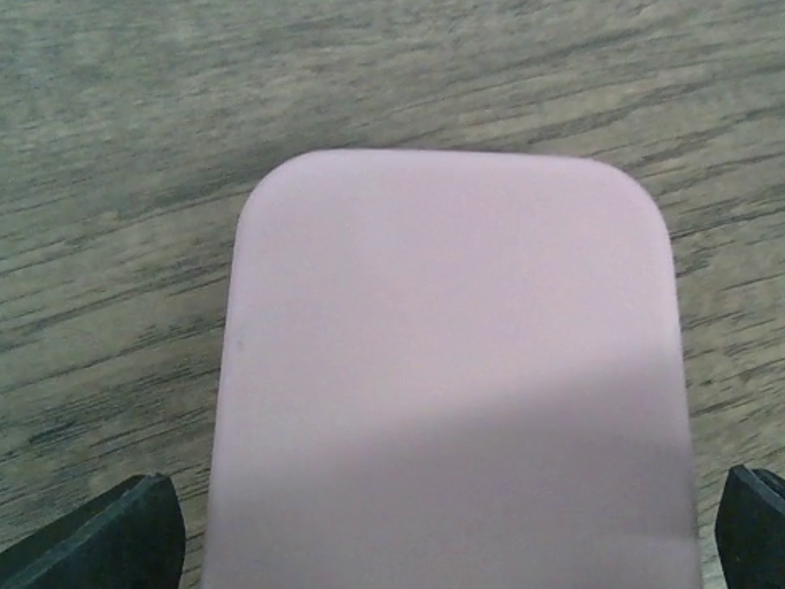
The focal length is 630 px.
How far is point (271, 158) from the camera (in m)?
0.131
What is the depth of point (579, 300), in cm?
9.6
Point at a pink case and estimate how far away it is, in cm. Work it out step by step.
Pixel: (452, 476)
Edges: (218, 406), (685, 406)
Apparent size = 685 - 218 = 467 px
Real size ≈ 6.7 cm
Depth = focal length × real size / apparent size = 630 × 6.7 / 467 = 9.0 cm
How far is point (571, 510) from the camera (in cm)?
8.7
